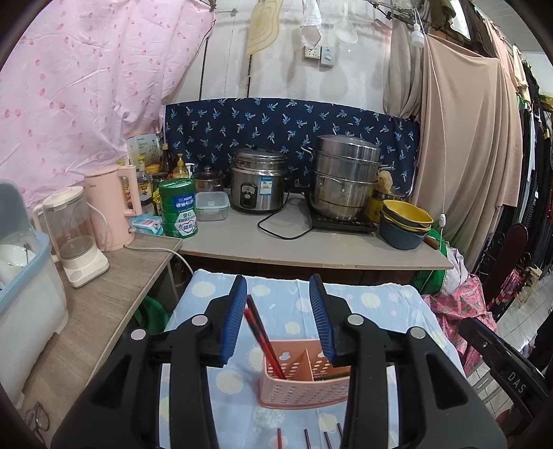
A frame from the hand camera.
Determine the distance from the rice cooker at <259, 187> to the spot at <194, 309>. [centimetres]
55.4
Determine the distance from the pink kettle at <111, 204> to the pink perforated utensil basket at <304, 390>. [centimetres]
63.2
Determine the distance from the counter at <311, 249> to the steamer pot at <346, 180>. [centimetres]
28.4
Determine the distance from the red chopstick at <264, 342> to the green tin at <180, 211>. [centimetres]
53.8
